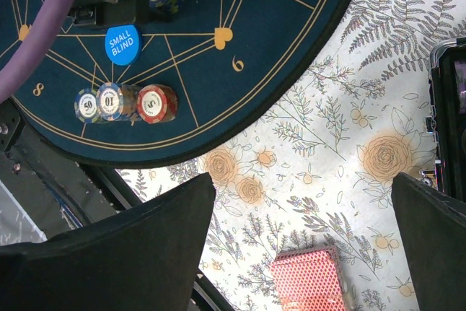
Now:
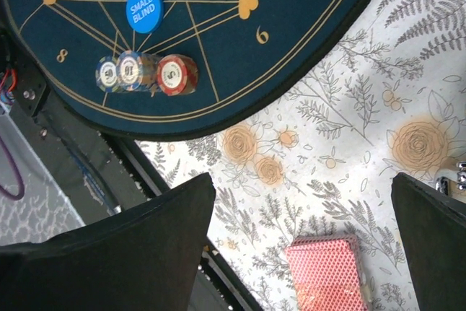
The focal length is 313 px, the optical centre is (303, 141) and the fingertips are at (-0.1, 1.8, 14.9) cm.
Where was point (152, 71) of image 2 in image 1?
[132, 100]
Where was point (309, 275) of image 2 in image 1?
[294, 288]
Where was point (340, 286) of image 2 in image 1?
[324, 295]
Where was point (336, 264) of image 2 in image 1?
[318, 275]
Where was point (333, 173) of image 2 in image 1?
[310, 188]
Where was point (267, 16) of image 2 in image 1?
[242, 47]
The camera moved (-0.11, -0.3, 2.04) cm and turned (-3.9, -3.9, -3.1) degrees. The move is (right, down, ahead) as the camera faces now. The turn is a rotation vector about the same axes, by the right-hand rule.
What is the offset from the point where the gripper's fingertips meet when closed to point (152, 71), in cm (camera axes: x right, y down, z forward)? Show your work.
Match in image 1: (132, 100)
Lens distortion: small
With the camera's turn undone = (132, 100) rotated by (3.9, 3.9, 3.1) degrees = (160, 71)
Disparity in x = 160 - 152 = 8 px, too small to triangulate
Depth by eye ≈ 31.7 cm
Right of the camera ≈ -15.5 cm
Down from the camera ≈ -7.2 cm
From the fingertips = (right, down, depth) - fingertips = (-15.5, -7.2, 31.7) - (-0.1, 1.8, 14.9) = (-15.4, -9.0, 16.8) cm
Would the fingertips close on that exact spot? no
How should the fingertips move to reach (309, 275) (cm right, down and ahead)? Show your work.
Match in image 1: (294, 288)
Lens distortion: small
With the camera's turn undone = (294, 288) rotated by (3.9, 3.9, 3.1) degrees = (308, 263)
Disparity in y = 263 - 275 = -12 px
Pixels from centre = 263 - 141 = 122 px
Depth = (focal length × move down - pixels from centre × move ahead) / disparity = (313 × (-0.3) - 122 × 2.04) / (-12) = (-93.9 - 248.88) / (-12) = -342.78 / (-12) = 28.6 cm
Right of the camera = (x - centre x) × depth / focal length = (309 - 303) × 28.6 / 313 = 0.5 cm
Down from the camera = (y - centre y) × depth / focal length = (275 - 141) × 28.6 / 313 = 12.2 cm
From the fingertips = (right, down, depth) - fingertips = (0.5, 12.2, 28.6) - (-0.1, 1.8, 14.9) = (0.6, 10.4, 13.7) cm
Would the fingertips close on that exact spot? no
